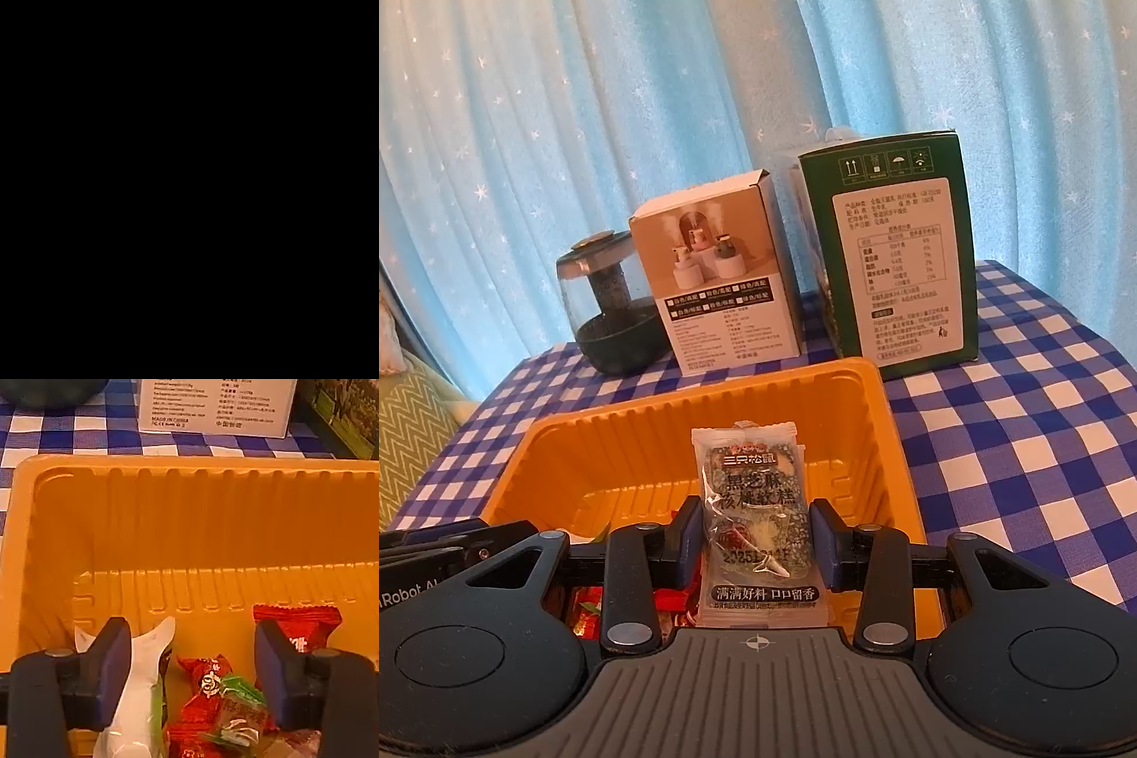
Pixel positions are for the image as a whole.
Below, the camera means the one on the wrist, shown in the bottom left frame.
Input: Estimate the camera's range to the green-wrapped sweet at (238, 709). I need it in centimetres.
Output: 23.9
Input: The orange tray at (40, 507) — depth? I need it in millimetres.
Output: 262
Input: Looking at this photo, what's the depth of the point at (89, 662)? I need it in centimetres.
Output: 10.4
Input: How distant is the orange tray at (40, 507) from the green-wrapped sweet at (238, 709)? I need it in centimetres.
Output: 14.0
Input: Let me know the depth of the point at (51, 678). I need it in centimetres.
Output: 9.1
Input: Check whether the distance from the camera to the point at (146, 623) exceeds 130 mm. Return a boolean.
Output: true
